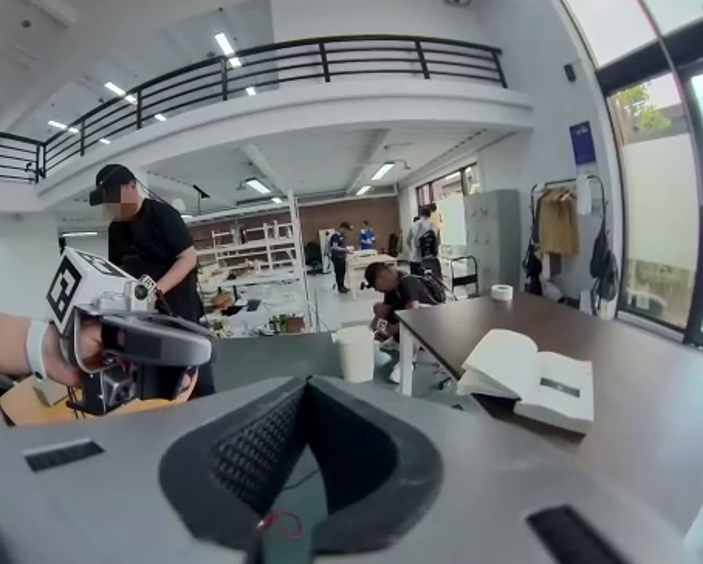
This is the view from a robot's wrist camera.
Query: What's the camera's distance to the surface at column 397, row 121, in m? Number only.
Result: 2.39
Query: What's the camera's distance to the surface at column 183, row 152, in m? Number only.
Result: 2.08
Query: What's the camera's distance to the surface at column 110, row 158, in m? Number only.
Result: 1.88
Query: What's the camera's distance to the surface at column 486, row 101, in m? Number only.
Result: 2.39
